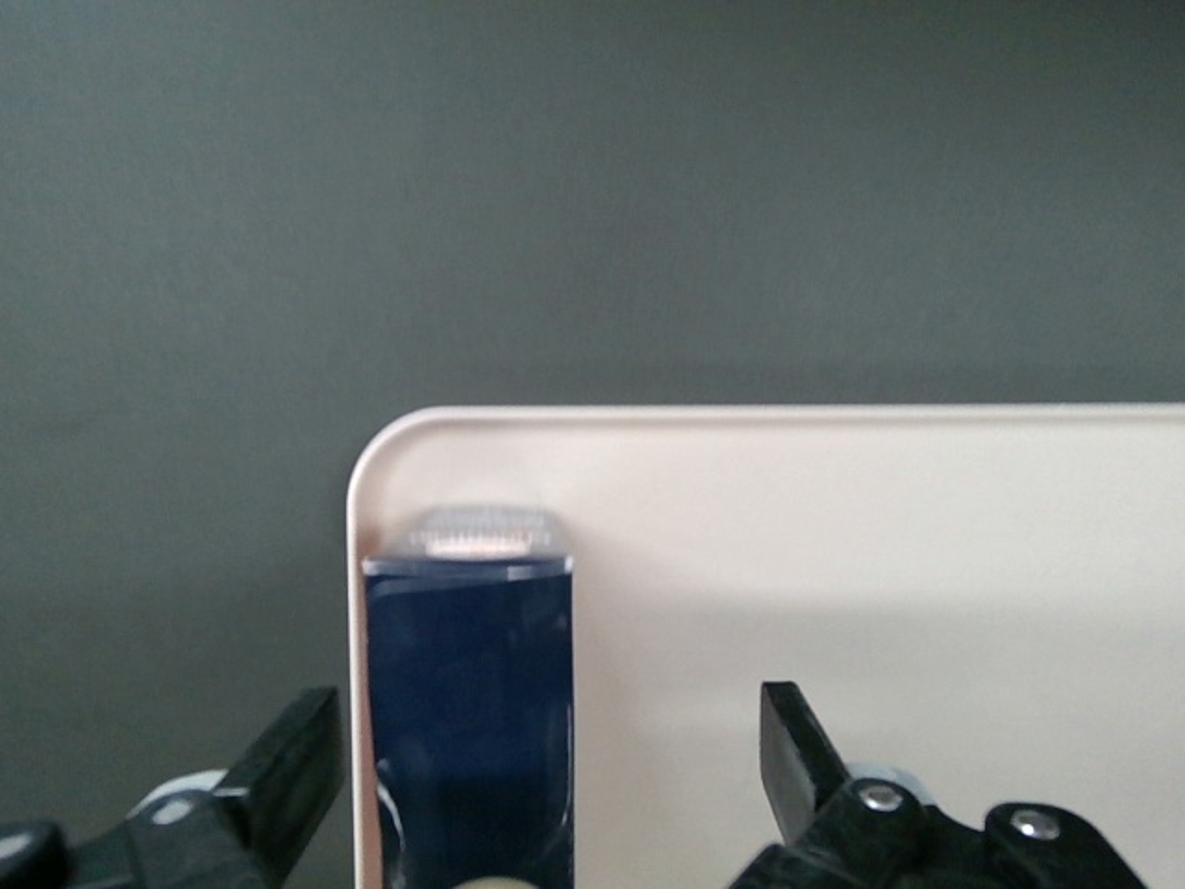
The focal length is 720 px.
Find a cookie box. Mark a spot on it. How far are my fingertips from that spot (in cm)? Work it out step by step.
Where the fingertips would meet: at (544, 684), depth ≈ 16.3 cm
Cookie box: at (465, 712), depth ≈ 15.5 cm
Forward = object depth − fingertip depth = 15.5 − 16.3 = -0.8 cm
Right of the fingertips ≈ -1.6 cm
Down from the fingertips ≈ 0.3 cm
Total distance = √(forward² + right² + down²) = √((-0.8)² + (-1.6)² + 0.3²) = 1.8 cm
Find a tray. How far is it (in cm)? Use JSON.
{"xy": [889, 558], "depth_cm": 28.6}
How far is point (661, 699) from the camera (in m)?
0.273
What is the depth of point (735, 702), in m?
0.278
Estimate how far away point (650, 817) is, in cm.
27.3
